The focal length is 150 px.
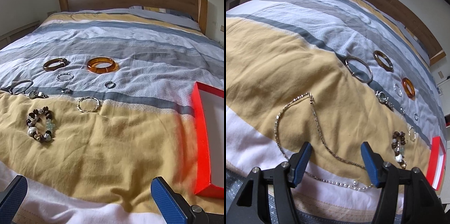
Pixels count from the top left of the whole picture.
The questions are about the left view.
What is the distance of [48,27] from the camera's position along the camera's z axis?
1129 mm

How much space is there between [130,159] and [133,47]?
1.417 feet

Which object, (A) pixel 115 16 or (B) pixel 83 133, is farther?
(A) pixel 115 16

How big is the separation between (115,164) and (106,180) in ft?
0.08

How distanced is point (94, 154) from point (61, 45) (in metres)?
0.55

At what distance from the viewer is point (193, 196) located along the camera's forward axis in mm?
138

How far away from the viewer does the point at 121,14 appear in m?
1.21

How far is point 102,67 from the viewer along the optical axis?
358 millimetres

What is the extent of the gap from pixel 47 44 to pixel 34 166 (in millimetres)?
626

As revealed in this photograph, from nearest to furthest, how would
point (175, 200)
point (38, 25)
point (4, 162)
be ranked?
point (175, 200) < point (4, 162) < point (38, 25)

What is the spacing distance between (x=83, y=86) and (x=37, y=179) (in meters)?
0.21

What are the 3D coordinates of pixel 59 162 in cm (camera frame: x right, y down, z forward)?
(-6.4, 6.2, 16.3)

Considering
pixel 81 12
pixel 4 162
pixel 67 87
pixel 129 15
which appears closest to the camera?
pixel 4 162

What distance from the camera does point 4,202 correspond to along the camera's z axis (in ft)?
0.18

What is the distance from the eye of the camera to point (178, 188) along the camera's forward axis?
0.14m

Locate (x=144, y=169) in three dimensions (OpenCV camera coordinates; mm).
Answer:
(42, 68, 165)

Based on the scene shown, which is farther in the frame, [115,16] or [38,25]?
[38,25]

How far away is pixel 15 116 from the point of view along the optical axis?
0.734ft

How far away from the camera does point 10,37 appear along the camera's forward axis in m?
1.34

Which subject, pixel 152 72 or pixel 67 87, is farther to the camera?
pixel 152 72

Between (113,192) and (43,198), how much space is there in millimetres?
81

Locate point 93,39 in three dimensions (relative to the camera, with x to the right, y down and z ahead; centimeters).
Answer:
(-7.1, -33.0, 59.5)

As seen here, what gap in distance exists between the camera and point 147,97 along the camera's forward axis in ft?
0.88
